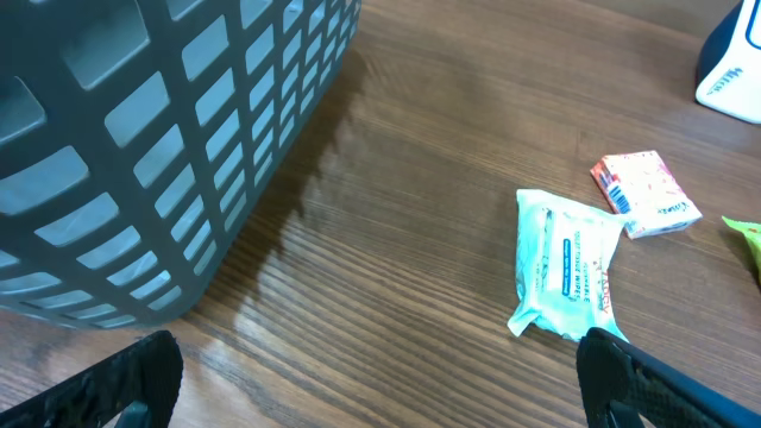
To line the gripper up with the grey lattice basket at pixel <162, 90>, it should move 72 mm to the left and 53 mm up.
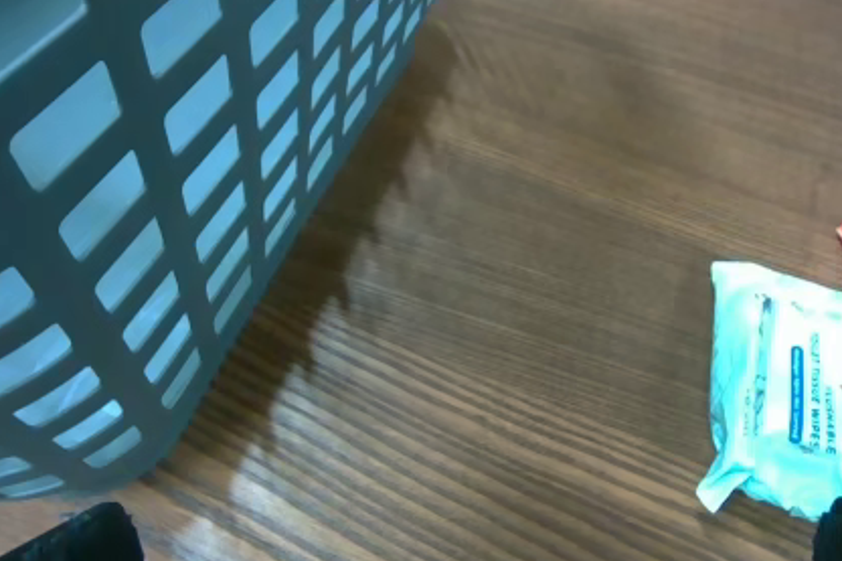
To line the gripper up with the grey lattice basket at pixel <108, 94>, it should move 71 mm to the left and 53 mm up.
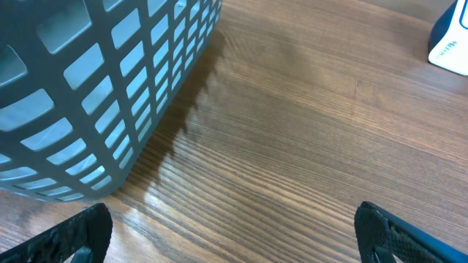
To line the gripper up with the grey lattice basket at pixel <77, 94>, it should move 80 mm to the left and 36 mm up.
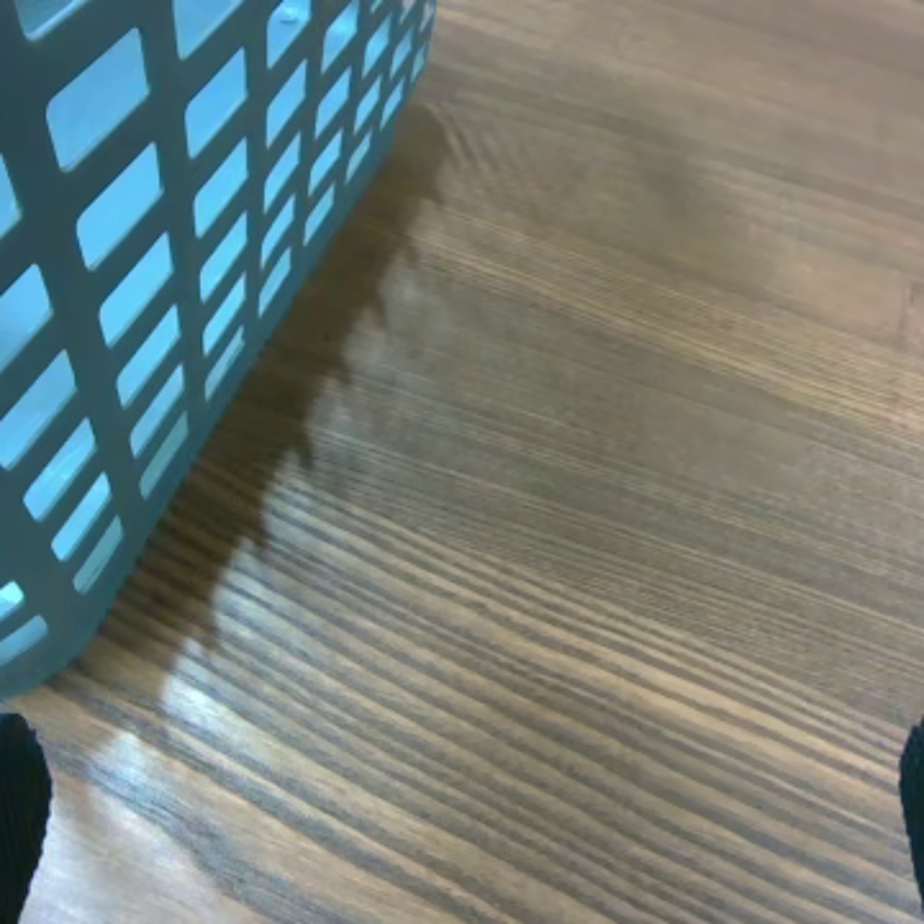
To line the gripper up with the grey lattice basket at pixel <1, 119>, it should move 67 mm to the left and 65 mm up.
